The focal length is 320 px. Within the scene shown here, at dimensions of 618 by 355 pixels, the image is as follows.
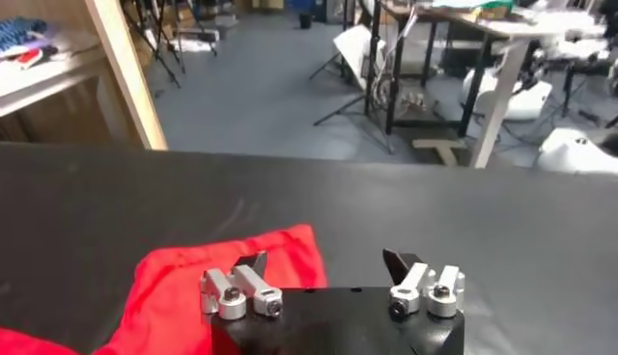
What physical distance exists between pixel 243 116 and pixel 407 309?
95.67 inches

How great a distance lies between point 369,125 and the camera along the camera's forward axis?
88.46 inches

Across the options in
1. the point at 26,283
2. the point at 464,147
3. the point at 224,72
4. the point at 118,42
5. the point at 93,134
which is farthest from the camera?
the point at 224,72

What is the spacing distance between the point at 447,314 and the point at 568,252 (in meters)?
0.195

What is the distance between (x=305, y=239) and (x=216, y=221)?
0.095m

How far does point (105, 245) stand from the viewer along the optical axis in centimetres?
27.7

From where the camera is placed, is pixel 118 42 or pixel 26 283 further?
pixel 118 42

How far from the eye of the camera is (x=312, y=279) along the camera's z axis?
0.237m

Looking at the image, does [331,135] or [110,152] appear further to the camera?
[331,135]

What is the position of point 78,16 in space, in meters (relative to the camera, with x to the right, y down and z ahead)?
(-0.798, -0.570, 1.082)

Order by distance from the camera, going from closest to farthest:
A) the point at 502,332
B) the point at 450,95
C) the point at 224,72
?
the point at 502,332 → the point at 450,95 → the point at 224,72

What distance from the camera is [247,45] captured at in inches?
165.31

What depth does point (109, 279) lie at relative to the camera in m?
0.249

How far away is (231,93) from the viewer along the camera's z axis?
284.0 cm

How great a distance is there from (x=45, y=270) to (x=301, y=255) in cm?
20.9

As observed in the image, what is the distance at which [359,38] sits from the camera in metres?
2.872

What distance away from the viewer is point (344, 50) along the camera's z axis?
2.725m

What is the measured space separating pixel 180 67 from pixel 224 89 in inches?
36.34

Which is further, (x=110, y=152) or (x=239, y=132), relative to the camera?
(x=239, y=132)

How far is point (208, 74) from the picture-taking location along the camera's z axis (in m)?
3.239

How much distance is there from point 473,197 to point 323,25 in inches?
223.01

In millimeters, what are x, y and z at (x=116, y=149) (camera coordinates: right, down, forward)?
(-254, -44, 412)

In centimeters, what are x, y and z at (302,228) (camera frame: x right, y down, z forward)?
(-0.7, 3.8, 26.6)
